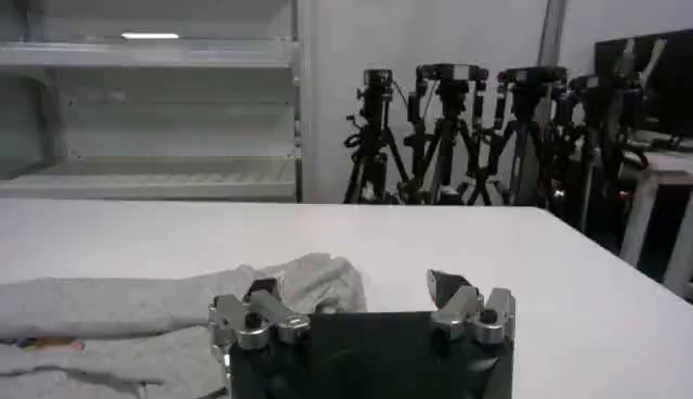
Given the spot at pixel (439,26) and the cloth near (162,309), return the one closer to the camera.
cloth near (162,309)
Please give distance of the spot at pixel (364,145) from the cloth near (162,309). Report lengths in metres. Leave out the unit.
0.89
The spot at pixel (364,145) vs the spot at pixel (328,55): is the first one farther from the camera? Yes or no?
No.
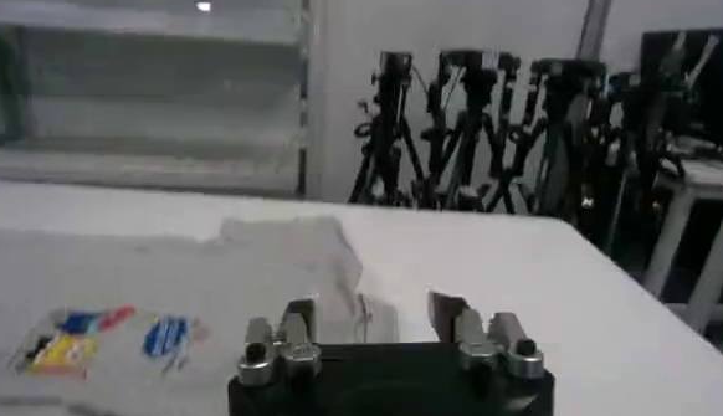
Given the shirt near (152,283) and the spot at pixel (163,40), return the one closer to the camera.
shirt near (152,283)
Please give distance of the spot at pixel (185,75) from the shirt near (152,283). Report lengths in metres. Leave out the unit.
1.09
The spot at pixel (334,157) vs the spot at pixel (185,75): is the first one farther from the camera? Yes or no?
Yes.
